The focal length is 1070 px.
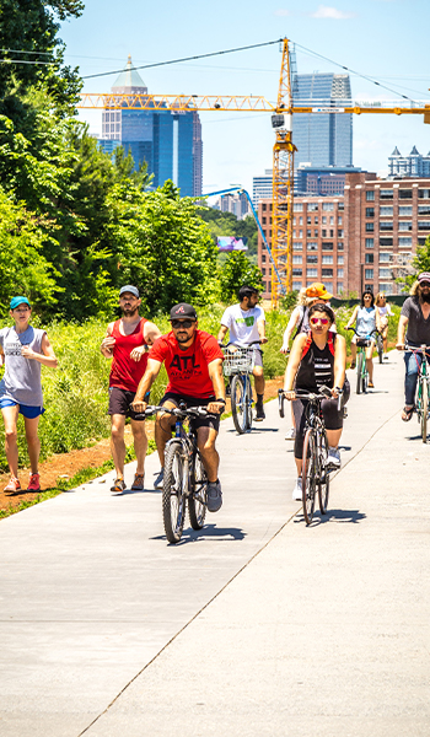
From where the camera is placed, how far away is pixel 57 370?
16.0 metres

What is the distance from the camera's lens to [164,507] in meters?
7.38

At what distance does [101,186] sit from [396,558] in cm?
3862

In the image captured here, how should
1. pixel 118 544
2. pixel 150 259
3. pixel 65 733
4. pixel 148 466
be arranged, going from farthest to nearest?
pixel 150 259
pixel 148 466
pixel 118 544
pixel 65 733

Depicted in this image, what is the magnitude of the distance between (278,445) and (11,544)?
5.94 m

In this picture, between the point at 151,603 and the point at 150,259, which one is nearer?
the point at 151,603

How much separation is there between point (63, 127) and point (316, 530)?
32171 mm

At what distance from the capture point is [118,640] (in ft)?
17.5

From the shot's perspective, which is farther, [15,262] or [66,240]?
[66,240]

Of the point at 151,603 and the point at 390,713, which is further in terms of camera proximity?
the point at 151,603

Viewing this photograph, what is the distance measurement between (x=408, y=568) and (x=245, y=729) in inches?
116

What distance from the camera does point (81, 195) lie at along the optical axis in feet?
143

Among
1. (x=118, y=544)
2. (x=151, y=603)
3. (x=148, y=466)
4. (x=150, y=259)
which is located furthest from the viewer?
(x=150, y=259)

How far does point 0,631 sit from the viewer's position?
5516 mm

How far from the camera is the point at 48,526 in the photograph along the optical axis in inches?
327

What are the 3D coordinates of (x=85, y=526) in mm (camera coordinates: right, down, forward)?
(-1007, 1227, 8320)

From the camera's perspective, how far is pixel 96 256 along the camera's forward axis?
41906 millimetres

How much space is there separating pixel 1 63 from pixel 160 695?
32.7 meters

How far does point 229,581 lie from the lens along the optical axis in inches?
258

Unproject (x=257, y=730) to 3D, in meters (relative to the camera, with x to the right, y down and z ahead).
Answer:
(0.16, 1.41, 4.17)

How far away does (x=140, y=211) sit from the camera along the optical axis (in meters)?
40.2

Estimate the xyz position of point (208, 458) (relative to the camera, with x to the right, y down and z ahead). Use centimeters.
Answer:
(-5, 67, 794)

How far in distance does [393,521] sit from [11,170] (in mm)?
27667
